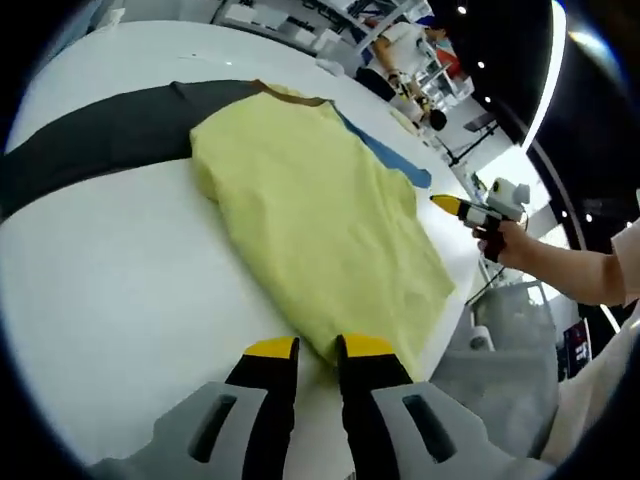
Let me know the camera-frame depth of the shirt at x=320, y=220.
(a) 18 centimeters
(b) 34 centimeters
(a)
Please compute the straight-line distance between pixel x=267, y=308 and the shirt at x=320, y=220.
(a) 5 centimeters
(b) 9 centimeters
(b)
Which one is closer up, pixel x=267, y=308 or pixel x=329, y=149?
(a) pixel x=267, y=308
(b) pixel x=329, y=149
(a)
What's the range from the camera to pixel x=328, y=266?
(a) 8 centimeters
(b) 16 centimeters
(b)
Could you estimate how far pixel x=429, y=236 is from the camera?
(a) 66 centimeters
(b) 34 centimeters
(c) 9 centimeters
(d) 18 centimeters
(b)
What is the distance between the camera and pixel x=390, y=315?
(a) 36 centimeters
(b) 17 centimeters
(b)
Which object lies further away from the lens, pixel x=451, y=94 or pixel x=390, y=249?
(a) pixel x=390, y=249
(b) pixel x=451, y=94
(b)
